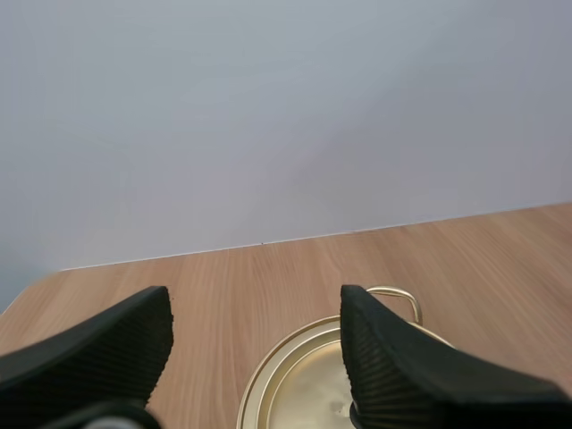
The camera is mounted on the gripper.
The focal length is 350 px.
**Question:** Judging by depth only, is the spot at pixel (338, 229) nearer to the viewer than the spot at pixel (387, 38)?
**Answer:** no

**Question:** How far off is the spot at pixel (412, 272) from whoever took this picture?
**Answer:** 0.436m

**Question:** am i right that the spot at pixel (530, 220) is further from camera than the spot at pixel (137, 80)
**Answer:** yes

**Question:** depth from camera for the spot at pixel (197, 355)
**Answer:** 0.358m

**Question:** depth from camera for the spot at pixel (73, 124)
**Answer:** 0.405m

